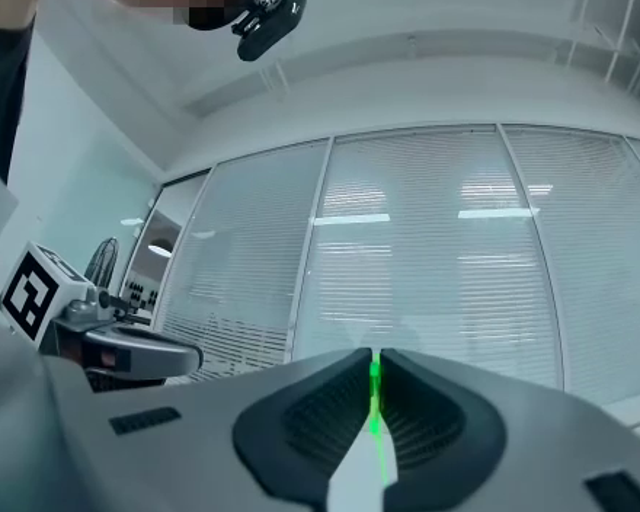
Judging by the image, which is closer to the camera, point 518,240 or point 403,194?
point 518,240

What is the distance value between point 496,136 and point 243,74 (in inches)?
95.96

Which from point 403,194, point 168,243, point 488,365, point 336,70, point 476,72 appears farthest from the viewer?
point 168,243

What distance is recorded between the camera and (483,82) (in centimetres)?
108.6

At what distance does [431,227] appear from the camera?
0.88 metres

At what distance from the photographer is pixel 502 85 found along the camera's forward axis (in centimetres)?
100.5

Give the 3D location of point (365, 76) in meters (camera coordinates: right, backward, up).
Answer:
(0.337, -1.612, 1.631)

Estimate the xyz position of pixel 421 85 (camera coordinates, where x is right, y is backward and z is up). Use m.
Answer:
(0.718, -1.299, 1.338)

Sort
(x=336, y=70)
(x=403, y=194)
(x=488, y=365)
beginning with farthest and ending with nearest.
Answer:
(x=336, y=70), (x=403, y=194), (x=488, y=365)

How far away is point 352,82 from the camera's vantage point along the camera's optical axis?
163.5cm

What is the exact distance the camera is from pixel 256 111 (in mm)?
2030

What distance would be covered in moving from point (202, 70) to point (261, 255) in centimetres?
237.9

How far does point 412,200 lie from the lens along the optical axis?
968 millimetres

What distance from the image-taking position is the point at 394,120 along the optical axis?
1226mm

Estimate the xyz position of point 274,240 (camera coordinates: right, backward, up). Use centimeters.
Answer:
(-24.4, -118.6, 8.0)

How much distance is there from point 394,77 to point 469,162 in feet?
3.82

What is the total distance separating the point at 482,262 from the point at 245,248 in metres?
1.19

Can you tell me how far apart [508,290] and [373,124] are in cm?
126.5

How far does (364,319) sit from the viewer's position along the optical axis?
85.2 centimetres

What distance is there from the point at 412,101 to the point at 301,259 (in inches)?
52.61

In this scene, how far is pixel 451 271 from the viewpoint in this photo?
2.543ft

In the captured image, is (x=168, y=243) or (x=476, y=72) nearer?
(x=476, y=72)

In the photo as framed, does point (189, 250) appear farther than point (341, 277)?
Yes
